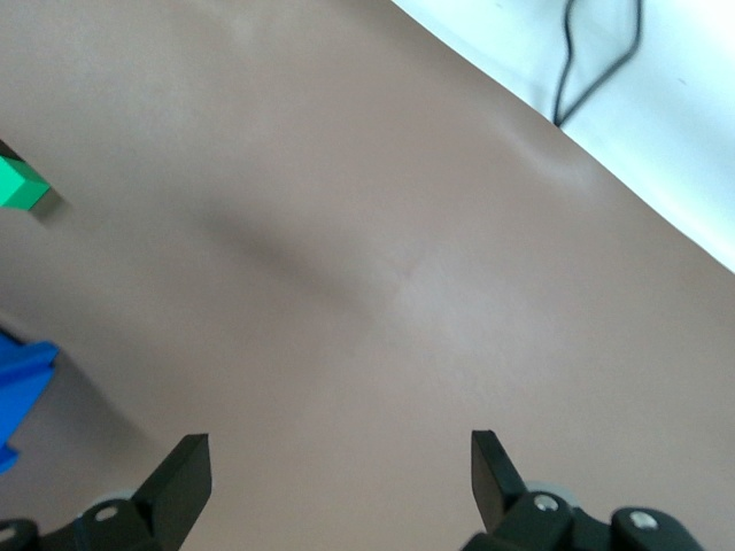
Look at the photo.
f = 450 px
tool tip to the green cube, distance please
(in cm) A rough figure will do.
44 cm
